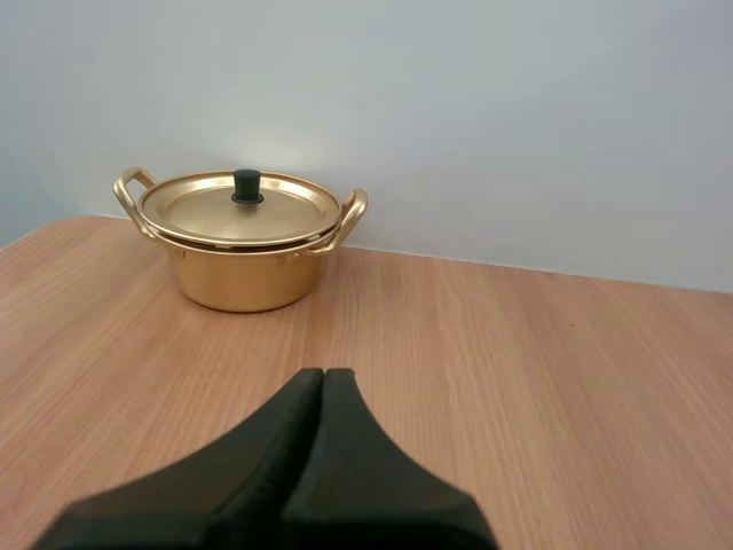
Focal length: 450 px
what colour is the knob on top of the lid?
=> black
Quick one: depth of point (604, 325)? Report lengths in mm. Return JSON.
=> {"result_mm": 422}
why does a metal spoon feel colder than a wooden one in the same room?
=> metal conducts heat away from your hand faster than wood does.
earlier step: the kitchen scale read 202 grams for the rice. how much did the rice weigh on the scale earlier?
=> the rice weighed 202 grams.
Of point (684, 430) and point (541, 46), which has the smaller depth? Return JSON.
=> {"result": "point (684, 430)"}
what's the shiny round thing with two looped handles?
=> a pot with a lid
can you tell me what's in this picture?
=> a gold-coloured lidded pot sits on a wood-grain table near a pale wall, with dark gripper fingers at the bottom of the view.
